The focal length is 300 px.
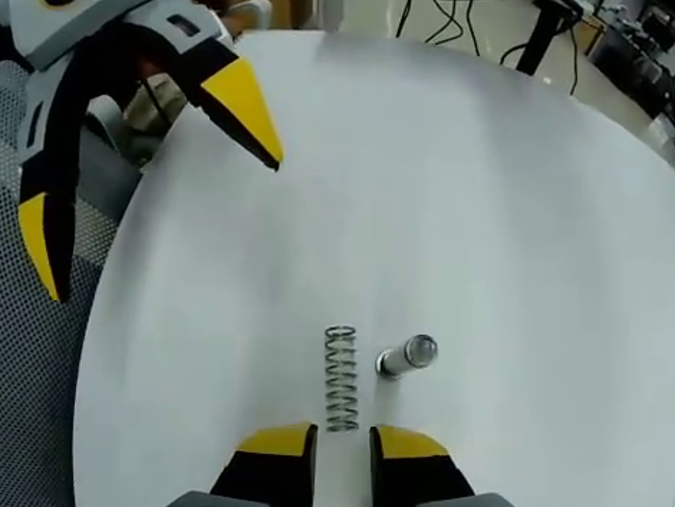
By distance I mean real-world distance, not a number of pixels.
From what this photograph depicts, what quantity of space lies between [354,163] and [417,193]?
0.048 m

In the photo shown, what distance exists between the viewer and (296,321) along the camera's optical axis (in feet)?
0.516

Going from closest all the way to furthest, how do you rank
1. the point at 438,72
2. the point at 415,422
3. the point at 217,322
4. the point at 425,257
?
the point at 415,422, the point at 217,322, the point at 425,257, the point at 438,72

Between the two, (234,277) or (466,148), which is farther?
(466,148)

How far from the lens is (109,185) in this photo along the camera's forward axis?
0.186m

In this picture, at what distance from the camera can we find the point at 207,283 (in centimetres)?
16.5

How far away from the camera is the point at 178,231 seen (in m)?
0.181

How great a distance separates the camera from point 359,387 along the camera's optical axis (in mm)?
143

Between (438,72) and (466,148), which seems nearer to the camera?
(466,148)

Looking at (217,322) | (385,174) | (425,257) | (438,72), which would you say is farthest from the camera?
(438,72)

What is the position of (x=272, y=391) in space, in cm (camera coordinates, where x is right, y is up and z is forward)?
(-3.4, -6.9, 14.1)

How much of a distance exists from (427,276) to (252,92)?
0.433 ft

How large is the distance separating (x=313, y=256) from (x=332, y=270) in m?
0.014

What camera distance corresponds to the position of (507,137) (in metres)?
0.234

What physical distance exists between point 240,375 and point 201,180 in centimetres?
13.8

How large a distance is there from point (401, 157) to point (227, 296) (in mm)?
151

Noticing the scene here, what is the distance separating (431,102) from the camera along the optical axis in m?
0.246

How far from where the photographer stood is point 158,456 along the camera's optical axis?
4.71 inches

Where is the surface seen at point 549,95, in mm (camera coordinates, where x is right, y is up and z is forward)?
(274, 221, 289)

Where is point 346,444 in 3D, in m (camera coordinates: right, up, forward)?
(0.005, -0.094, 0.129)

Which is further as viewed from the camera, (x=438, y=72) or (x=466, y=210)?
(x=438, y=72)

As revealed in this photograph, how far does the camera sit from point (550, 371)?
145 millimetres

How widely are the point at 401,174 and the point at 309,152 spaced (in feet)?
0.217
